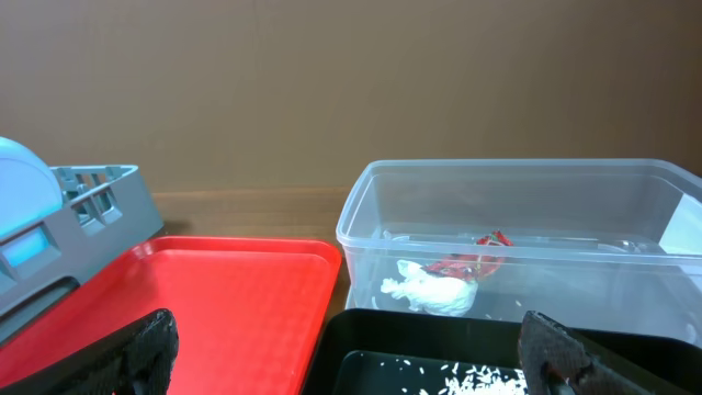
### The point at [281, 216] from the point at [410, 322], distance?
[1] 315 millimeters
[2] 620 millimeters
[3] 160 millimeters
1

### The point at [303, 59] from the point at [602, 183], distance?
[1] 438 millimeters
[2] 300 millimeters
1

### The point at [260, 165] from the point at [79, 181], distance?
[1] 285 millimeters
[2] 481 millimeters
1

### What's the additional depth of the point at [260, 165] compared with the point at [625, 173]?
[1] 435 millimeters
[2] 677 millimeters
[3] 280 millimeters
3

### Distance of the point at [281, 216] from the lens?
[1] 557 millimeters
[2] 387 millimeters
1

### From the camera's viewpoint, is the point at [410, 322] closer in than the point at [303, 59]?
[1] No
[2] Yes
2

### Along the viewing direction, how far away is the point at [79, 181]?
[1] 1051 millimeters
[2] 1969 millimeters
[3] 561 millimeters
3

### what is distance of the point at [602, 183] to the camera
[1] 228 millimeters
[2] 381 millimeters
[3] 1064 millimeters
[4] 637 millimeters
2

